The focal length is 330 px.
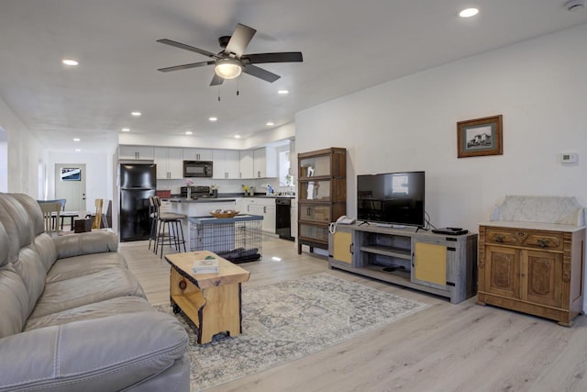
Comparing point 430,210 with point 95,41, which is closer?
point 95,41

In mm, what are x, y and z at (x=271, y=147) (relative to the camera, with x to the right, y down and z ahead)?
(-561, -1213, 8320)

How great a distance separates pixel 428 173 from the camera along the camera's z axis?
158 inches

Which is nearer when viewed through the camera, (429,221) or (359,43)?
(359,43)

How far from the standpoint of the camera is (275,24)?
283 cm

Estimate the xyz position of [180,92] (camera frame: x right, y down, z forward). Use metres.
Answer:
(-1.60, -1.47, 4.71)

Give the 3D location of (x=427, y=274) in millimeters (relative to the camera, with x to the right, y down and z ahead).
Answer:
(1401, 823, 3479)

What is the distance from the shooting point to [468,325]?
8.96 ft

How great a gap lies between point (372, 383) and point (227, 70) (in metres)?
2.63

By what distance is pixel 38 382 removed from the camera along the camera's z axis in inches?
33.8

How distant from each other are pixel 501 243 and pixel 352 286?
1546 millimetres

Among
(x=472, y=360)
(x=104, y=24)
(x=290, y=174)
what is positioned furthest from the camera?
(x=290, y=174)

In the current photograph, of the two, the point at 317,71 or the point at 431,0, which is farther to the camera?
the point at 317,71

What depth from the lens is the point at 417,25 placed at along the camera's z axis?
2.88 m

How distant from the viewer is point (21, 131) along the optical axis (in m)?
6.60

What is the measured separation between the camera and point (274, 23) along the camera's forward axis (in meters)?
2.82

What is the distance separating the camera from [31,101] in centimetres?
514

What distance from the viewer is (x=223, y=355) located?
7.32 feet

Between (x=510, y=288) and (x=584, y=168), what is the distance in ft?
4.02

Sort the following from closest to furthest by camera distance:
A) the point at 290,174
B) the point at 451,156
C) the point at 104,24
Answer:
the point at 104,24
the point at 451,156
the point at 290,174

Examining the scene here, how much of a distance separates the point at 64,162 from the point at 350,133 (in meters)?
11.4

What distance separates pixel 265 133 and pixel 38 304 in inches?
250

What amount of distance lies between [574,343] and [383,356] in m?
1.43
